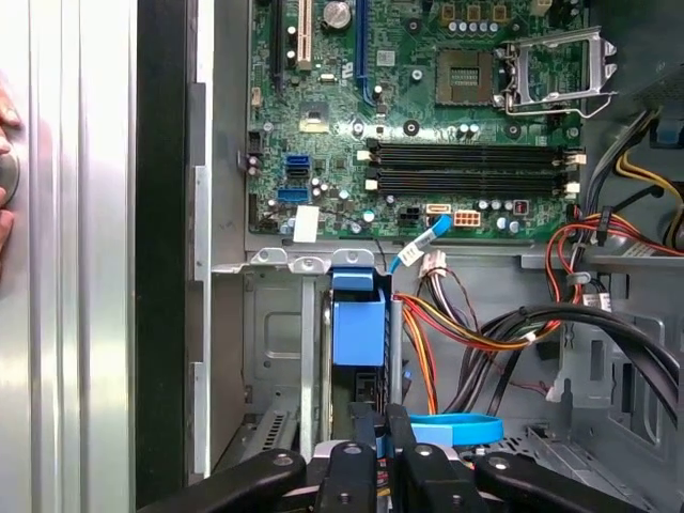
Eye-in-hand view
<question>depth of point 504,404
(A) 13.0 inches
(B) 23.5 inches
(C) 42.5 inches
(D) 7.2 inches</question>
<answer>(A) 13.0 inches</answer>
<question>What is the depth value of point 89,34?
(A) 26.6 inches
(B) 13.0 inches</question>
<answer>(B) 13.0 inches</answer>
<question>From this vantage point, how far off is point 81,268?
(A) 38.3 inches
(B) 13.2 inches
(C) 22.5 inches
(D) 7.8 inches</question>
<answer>(B) 13.2 inches</answer>
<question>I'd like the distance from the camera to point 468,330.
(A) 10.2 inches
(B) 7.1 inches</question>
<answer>(A) 10.2 inches</answer>
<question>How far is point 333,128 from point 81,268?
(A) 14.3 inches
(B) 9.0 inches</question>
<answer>(B) 9.0 inches</answer>
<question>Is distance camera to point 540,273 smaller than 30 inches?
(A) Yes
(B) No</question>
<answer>(A) Yes</answer>
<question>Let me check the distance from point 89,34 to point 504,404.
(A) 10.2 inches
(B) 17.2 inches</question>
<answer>(B) 17.2 inches</answer>
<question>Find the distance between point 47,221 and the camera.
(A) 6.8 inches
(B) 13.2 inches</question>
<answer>(B) 13.2 inches</answer>
